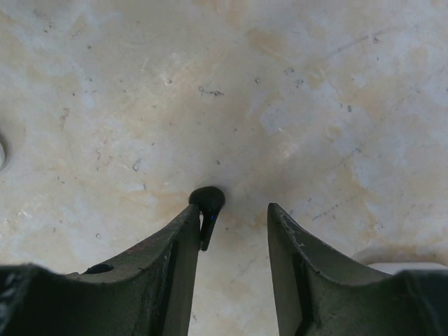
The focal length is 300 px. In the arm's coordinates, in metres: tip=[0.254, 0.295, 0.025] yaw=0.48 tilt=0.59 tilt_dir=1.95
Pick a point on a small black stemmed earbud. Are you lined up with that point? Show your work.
Small black stemmed earbud: at (208, 201)
Where the gripper would land: (232, 203)
Gap right in the image ≈ -0.013 m
Gap up in the image ≈ 0.002 m
Image right, in the arm's axes = (cos(yaw), sin(yaw)) = (cos(0.48), sin(0.48)) = (0.887, 0.462)
Image up, in the arm's axes = (-sin(yaw), cos(yaw)) = (-0.462, 0.887)
Move = gap right · image right + gap up · image up = -0.013 · (0.887, 0.462) + 0.002 · (-0.462, 0.887) = (-0.012, -0.004) m
New position = tip + move = (0.254, 0.295) + (-0.012, -0.004) = (0.242, 0.291) m
Length of the move = √((-0.012)² + (-0.004)²) = 0.013 m
Lined up (within 0.02 m)? 0.013 < 0.02, so yes
